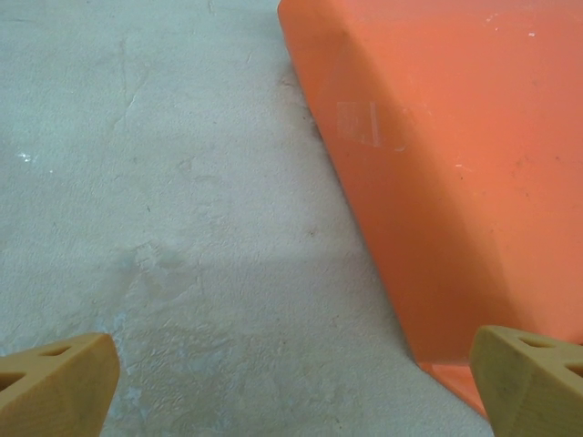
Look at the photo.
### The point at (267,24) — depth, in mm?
Maybe 271mm.

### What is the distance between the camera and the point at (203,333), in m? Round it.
The camera is 0.16m from the point at (203,333).

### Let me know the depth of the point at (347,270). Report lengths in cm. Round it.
Roughly 18cm from the viewpoint.

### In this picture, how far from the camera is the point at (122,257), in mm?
172mm or so.

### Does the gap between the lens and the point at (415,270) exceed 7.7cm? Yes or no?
Yes

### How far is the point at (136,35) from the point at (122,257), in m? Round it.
Roughly 0.17m in a straight line.

